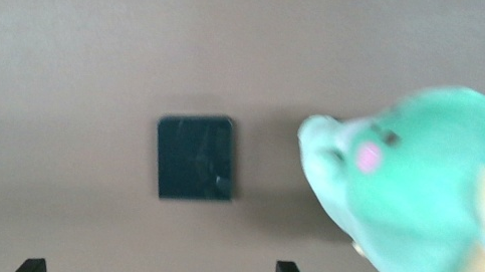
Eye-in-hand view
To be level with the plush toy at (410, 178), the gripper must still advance 4.4 centimeters.
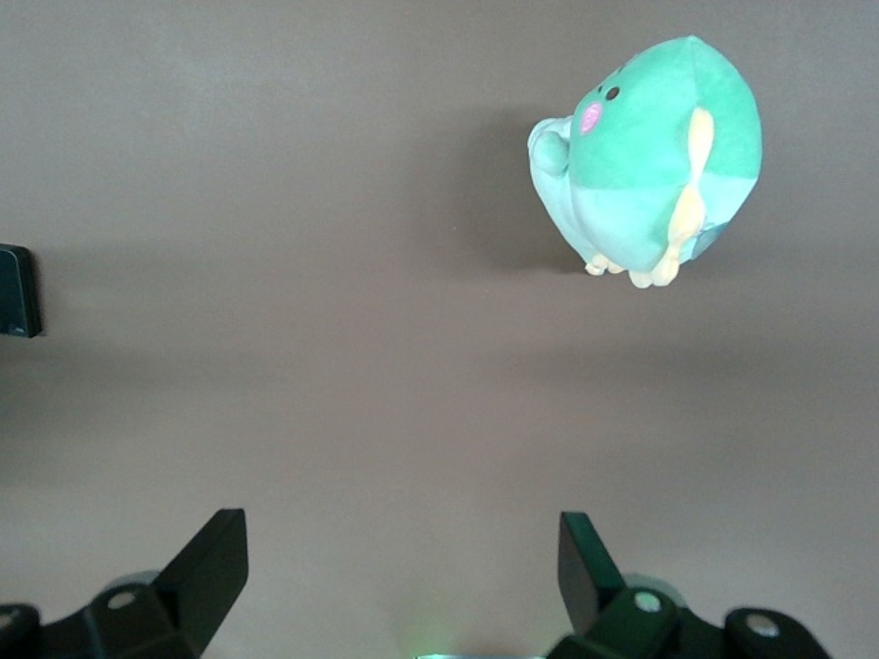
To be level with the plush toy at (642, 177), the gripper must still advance 13.0 centimeters.
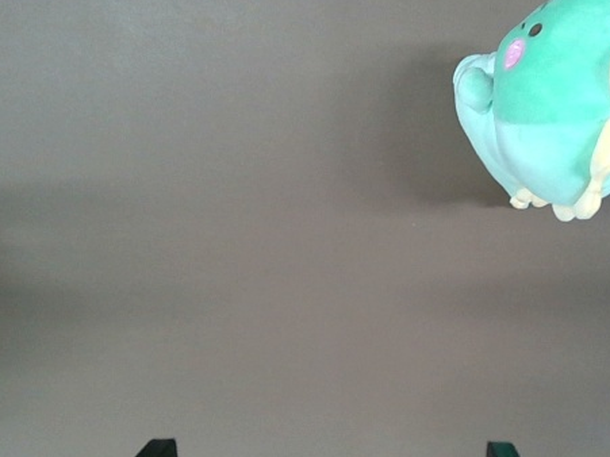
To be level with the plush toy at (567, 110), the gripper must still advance 12.9 centimeters.
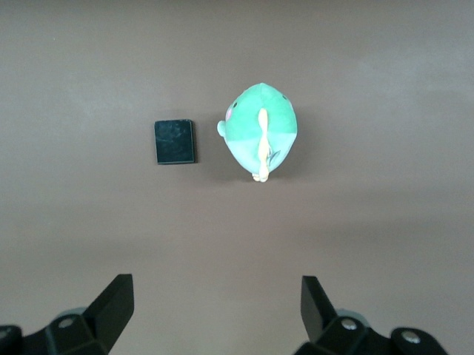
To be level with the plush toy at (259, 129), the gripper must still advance 22.3 centimeters.
